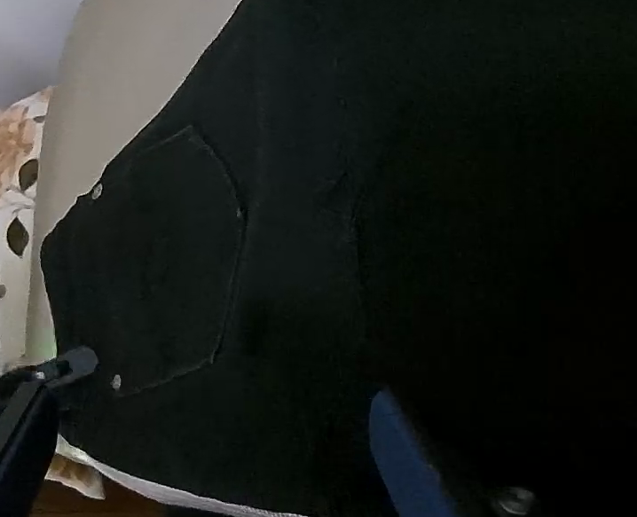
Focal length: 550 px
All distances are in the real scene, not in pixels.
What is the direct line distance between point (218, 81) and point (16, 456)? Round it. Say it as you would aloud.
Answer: Eight inches
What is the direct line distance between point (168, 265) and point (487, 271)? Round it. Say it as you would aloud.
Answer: Seven inches
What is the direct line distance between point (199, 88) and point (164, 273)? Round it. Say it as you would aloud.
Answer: Four inches
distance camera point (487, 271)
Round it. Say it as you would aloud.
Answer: Five inches
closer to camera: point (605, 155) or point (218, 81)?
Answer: Point (605, 155)
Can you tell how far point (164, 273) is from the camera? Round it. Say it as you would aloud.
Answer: Eleven inches
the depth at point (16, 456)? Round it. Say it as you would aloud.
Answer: Three inches
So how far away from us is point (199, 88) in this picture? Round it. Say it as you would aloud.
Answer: Ten inches
